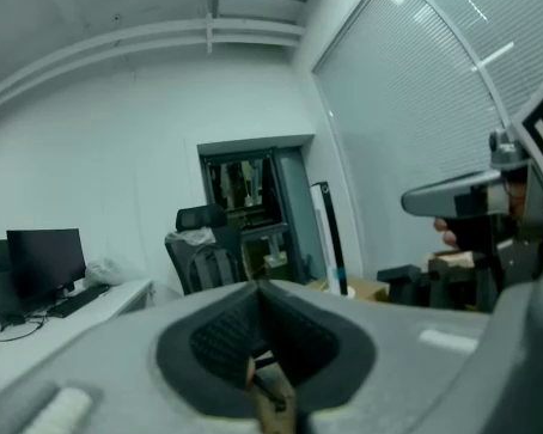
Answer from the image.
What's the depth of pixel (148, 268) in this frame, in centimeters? about 122.0 cm
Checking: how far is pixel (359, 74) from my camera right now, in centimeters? about 102.7 cm
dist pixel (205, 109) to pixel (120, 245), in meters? about 1.380 m
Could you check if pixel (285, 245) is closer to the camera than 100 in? yep
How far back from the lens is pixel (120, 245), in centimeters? about 115.1 cm
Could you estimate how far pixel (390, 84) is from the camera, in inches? about 33.9 in
